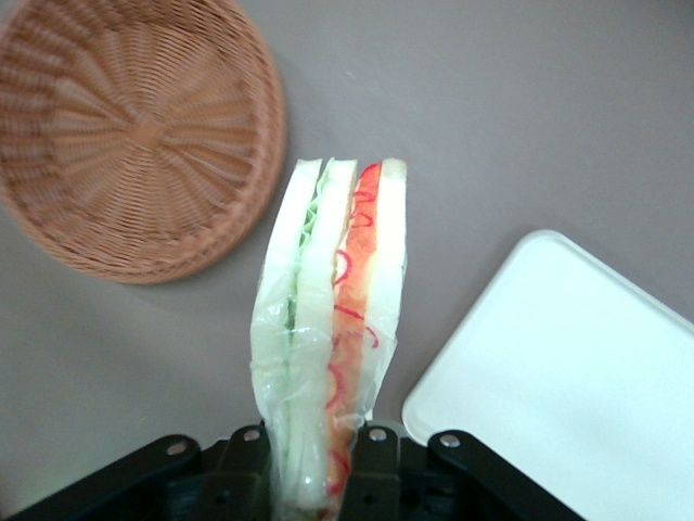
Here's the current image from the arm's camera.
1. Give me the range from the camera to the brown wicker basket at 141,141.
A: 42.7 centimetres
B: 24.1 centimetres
A
